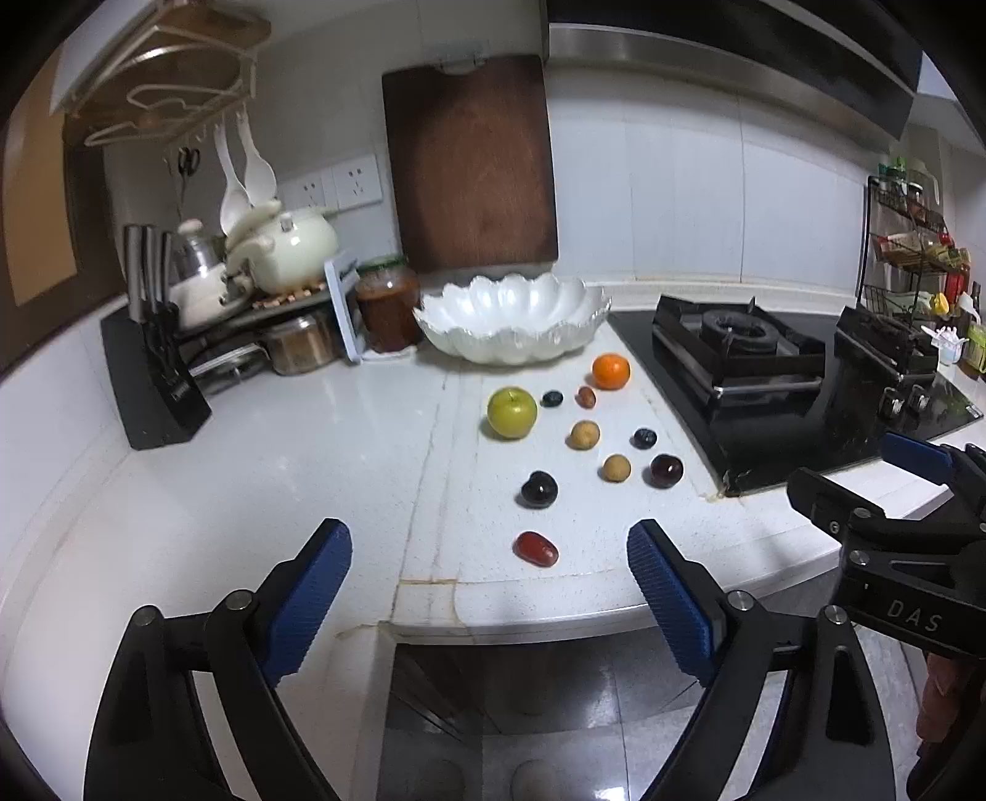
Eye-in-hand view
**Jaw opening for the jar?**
approx. 8.3 cm

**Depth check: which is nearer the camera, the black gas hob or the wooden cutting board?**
the black gas hob

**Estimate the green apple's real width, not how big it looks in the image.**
approx. 4.8 cm

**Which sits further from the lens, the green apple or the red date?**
the green apple

